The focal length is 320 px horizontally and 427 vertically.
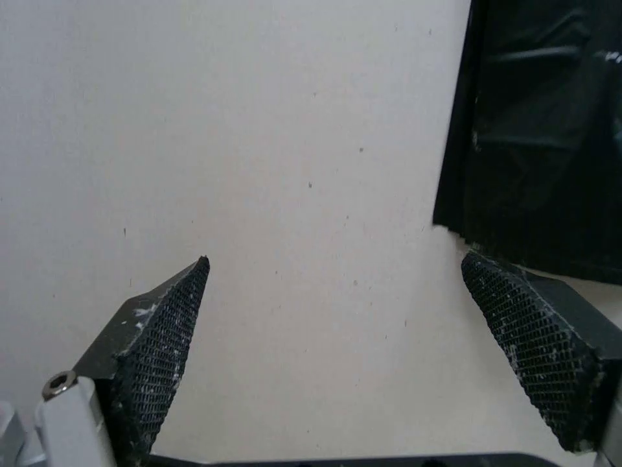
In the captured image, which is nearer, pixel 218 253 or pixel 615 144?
pixel 615 144

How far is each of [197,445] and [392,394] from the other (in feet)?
1.076

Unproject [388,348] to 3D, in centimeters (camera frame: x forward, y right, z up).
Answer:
(45.5, 11.3, -11.8)

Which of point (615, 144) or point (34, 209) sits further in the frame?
point (34, 209)

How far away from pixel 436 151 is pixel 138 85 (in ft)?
1.275

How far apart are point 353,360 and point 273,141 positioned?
0.260 metres

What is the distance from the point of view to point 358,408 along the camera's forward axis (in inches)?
18.96

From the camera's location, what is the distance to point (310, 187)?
415mm

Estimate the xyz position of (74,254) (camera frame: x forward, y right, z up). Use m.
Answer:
(0.470, -0.355, -0.016)

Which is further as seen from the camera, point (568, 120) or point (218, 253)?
point (218, 253)

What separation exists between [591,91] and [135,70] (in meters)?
0.510

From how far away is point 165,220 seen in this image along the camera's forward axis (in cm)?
44.5

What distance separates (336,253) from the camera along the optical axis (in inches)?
16.97

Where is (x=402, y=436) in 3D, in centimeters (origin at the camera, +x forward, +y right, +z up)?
(48.6, 14.3, -22.8)

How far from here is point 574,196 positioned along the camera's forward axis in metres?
0.310

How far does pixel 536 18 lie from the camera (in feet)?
1.033

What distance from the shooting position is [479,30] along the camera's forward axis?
34.9 centimetres

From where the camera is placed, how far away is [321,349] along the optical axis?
0.465 metres

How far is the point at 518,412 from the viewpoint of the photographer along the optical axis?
0.459 m

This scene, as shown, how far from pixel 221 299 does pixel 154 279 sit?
4.10 inches

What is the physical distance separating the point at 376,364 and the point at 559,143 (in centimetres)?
30.0
